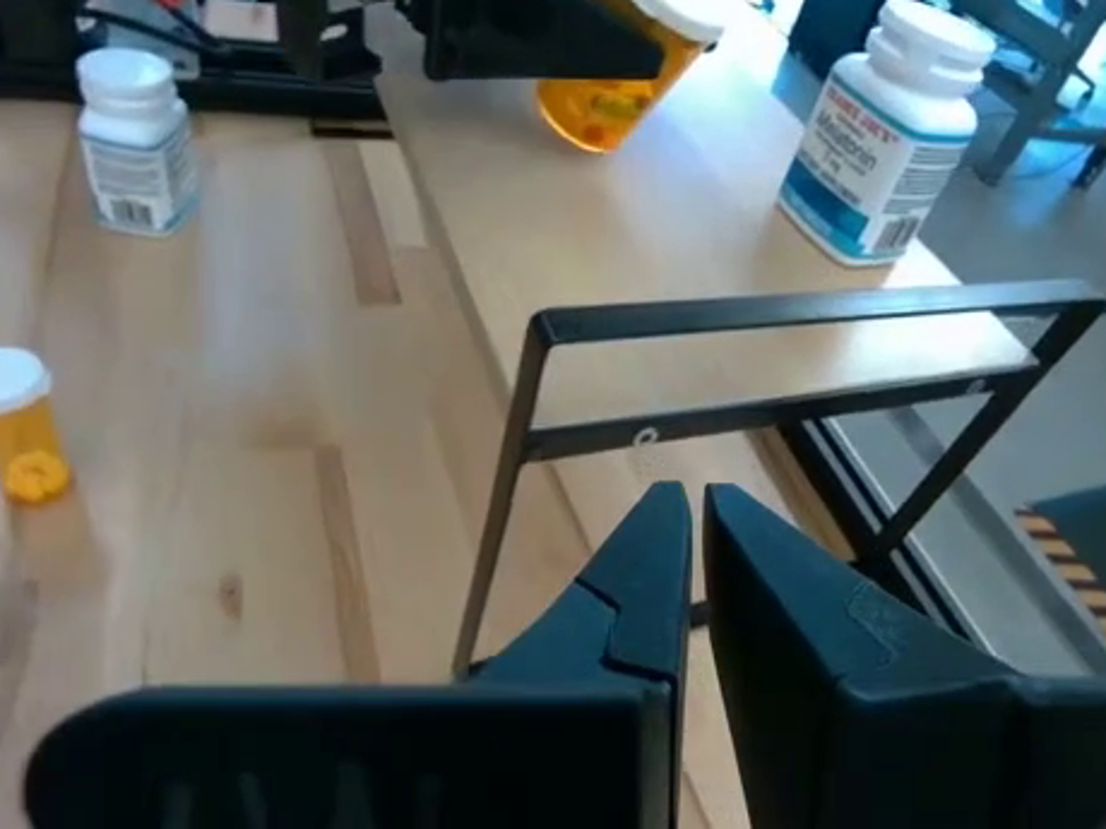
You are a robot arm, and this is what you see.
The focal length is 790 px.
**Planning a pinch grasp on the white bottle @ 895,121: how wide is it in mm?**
54

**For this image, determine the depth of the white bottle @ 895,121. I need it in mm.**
257

